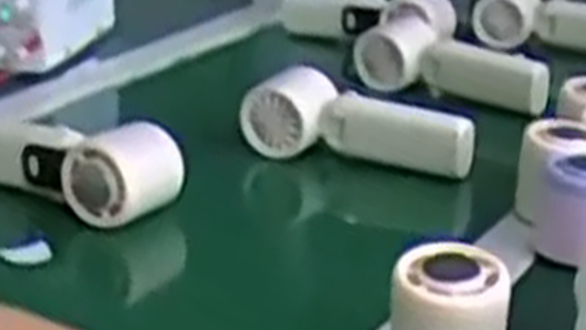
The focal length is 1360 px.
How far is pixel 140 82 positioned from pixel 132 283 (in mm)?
459

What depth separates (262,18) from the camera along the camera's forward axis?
139.2 centimetres

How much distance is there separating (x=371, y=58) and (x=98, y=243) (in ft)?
1.20

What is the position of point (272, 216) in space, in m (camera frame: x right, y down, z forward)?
(-0.015, 0.038, 0.999)

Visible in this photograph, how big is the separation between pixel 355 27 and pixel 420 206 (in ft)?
1.19

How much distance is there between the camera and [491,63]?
1.07 meters

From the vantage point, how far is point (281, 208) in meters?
1.00

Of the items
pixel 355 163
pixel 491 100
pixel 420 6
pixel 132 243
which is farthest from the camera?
pixel 420 6

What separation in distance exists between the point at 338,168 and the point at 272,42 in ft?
1.14

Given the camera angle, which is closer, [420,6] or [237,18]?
[420,6]

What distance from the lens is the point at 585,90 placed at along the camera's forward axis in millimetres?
907

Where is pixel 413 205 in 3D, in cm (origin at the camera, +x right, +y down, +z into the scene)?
(8.6, 2.9, 97.5)

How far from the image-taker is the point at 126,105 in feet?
4.31

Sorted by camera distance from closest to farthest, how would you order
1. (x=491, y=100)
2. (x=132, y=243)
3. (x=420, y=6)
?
(x=132, y=243) < (x=491, y=100) < (x=420, y=6)

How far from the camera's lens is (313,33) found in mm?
1317

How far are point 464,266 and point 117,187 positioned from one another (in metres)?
0.28

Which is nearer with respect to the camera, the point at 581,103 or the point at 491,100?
the point at 581,103

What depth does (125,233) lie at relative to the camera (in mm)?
871

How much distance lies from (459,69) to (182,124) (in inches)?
13.01

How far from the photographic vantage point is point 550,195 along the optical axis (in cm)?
78.2

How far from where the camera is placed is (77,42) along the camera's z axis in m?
1.21

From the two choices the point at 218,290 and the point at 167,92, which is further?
the point at 167,92

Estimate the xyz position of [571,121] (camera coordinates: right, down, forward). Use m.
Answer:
(0.178, -0.028, 0.861)
